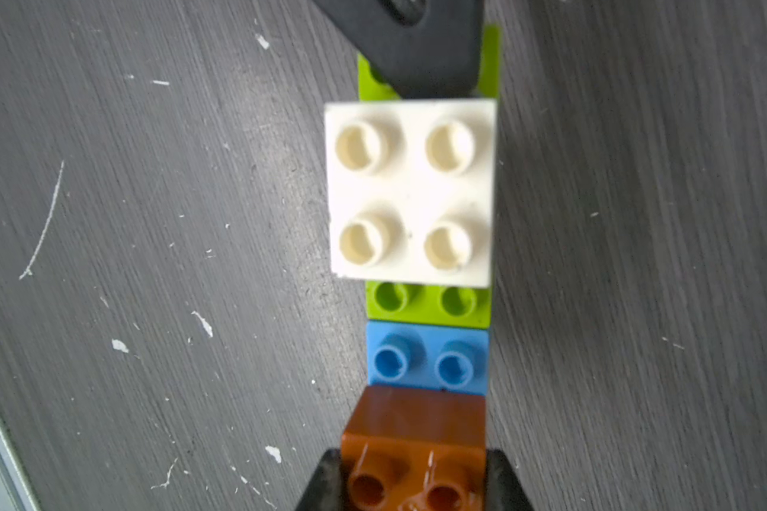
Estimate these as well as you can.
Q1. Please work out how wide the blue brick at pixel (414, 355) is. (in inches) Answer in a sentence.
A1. That'd be about 0.6 inches.

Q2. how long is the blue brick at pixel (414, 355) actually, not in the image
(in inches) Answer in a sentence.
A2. It comes to about 1.1 inches.

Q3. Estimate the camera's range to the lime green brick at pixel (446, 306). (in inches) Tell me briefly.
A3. 3.6 inches, roughly.

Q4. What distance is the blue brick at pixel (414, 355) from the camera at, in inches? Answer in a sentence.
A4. Its depth is about 3.8 inches.

